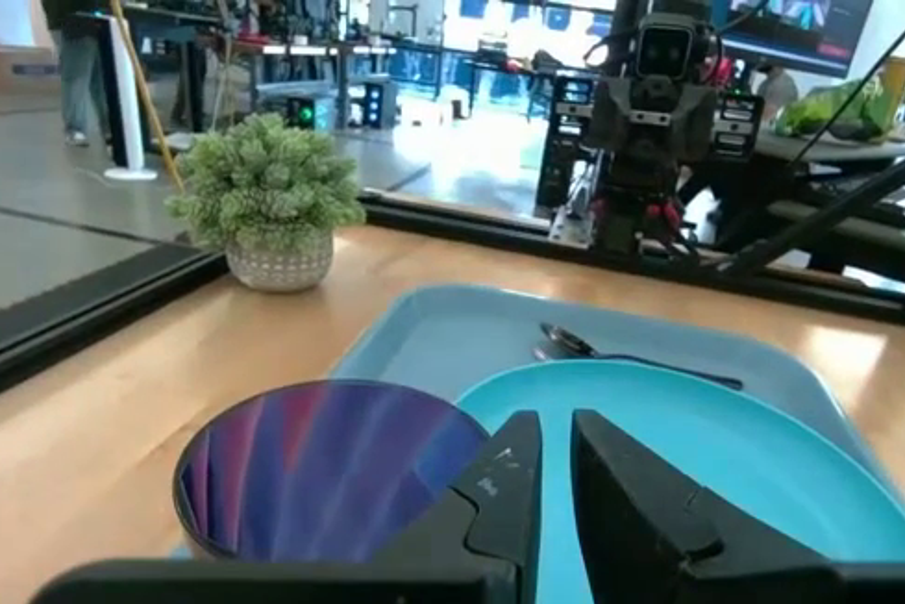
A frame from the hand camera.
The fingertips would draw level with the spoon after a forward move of 372 mm.
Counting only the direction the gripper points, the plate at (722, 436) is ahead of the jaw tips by 252 mm.
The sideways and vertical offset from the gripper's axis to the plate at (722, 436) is 138 mm to the right and 138 mm down.
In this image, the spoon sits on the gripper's right.
